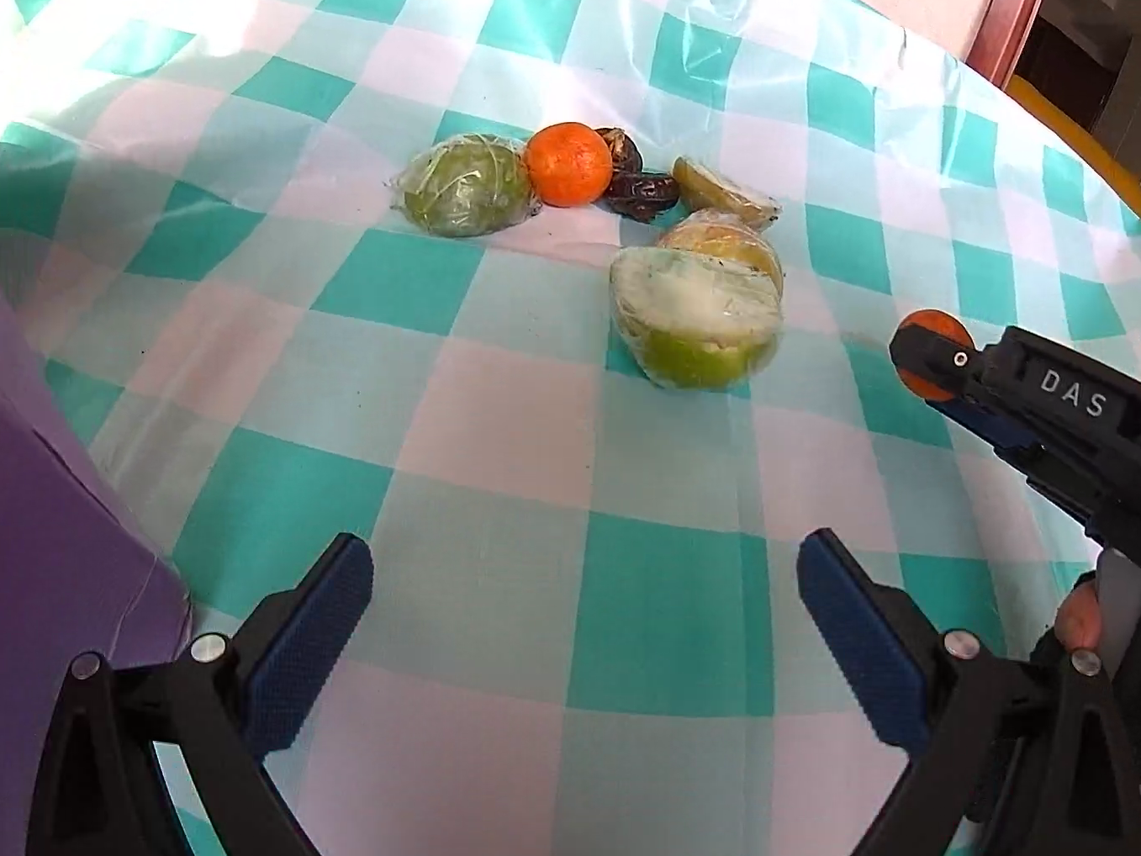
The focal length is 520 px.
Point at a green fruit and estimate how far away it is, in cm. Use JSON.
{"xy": [699, 319], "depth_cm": 15.6}
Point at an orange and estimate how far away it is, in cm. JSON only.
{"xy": [568, 160], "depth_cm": 22.8}
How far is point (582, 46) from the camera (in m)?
0.270
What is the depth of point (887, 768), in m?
0.103
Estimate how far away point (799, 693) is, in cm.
11.8
